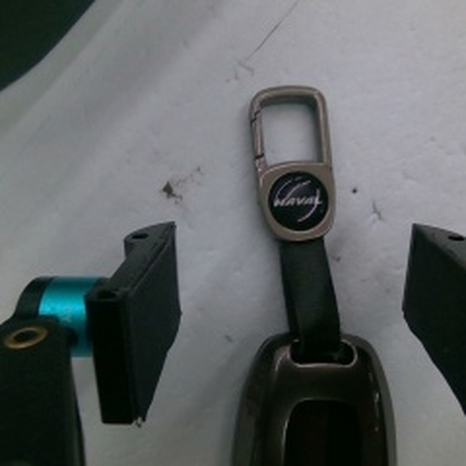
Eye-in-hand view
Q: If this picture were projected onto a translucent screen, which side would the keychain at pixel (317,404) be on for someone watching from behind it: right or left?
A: Left
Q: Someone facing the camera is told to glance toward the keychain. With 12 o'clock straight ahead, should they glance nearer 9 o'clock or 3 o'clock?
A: 9 o'clock
